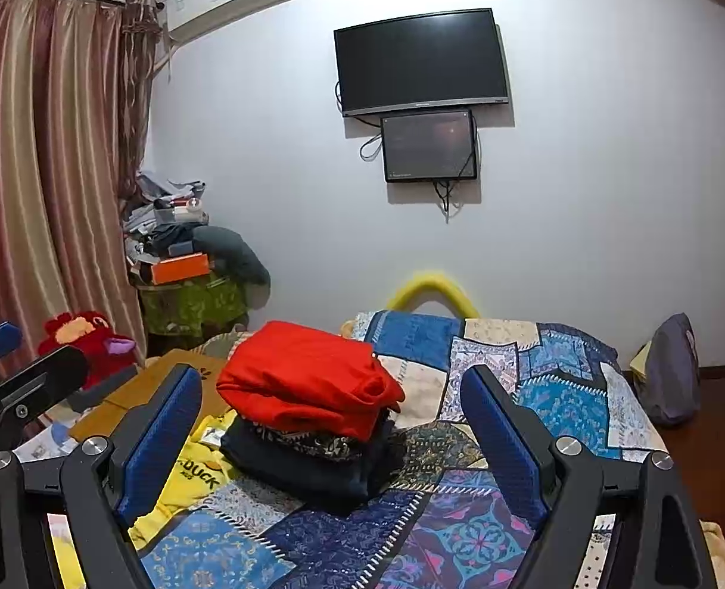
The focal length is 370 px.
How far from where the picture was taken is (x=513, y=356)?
80.8 centimetres

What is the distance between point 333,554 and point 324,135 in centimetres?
158.7

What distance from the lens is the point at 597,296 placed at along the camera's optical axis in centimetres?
138.1

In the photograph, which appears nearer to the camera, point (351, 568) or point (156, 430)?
point (156, 430)

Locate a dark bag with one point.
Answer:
(669, 371)

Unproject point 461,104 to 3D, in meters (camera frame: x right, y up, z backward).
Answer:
(0.410, 0.746, -1.284)

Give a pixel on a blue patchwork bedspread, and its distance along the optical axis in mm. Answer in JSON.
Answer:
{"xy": [458, 535], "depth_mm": 388}

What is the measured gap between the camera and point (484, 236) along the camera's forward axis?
147.9 cm

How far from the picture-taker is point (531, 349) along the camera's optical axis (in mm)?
804

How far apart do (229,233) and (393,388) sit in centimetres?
140.0

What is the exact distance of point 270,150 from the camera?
1.661 meters

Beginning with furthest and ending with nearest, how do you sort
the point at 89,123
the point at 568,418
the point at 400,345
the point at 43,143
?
the point at 89,123
the point at 43,143
the point at 400,345
the point at 568,418

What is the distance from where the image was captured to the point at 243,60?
5.074 feet

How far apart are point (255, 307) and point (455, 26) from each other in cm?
171.5

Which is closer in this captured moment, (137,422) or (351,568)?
(137,422)

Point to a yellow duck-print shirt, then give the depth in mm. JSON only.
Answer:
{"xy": [196, 476], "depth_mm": 499}

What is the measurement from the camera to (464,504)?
1.432 ft

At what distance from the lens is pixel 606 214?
1.267 meters

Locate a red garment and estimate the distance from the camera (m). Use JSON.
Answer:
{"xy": [306, 377], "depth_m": 0.470}

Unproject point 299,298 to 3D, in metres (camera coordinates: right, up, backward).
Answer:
(-0.319, -0.022, -1.860)

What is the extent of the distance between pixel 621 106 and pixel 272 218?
5.693 feet
